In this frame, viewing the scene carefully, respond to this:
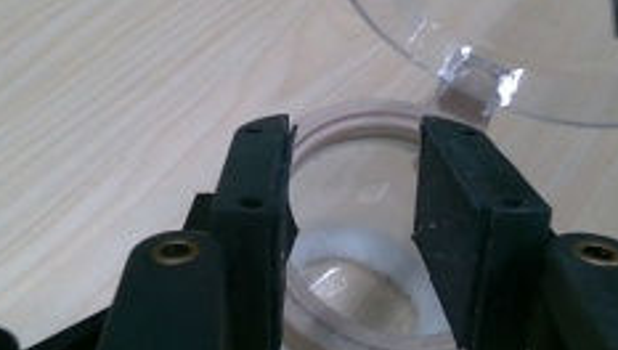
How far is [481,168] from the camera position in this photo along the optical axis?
0.090 m

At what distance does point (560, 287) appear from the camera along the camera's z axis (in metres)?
0.070

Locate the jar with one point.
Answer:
[356,295]

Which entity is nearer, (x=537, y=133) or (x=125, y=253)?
(x=125, y=253)

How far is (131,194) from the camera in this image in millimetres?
248

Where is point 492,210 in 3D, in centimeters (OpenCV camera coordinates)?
(2.5, 0.5, 7.7)

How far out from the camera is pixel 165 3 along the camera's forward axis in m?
0.313

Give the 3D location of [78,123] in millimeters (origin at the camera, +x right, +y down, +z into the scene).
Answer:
(-106, -24, 265)

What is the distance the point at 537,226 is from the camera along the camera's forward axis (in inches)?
3.07

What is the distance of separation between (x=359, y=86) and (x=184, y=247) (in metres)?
0.230

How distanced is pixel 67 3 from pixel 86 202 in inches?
4.95

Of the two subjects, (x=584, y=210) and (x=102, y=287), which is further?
(x=584, y=210)

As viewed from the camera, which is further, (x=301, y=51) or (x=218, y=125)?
(x=301, y=51)

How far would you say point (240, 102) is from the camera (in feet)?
0.924

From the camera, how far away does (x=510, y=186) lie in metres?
0.084

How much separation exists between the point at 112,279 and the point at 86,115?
0.085 meters

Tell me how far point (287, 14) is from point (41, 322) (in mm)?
198

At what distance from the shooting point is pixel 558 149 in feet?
0.934
